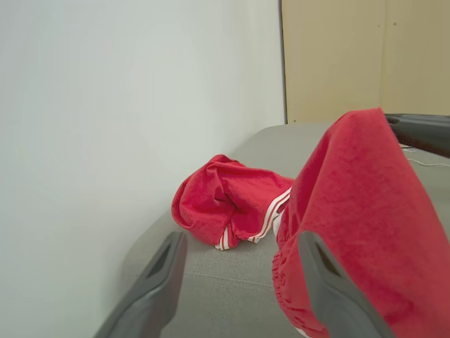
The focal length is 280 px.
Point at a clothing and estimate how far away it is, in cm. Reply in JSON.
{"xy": [231, 196], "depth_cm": 50.9}
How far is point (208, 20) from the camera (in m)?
0.904
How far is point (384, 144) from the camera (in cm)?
17.5
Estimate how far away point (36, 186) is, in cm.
44.7
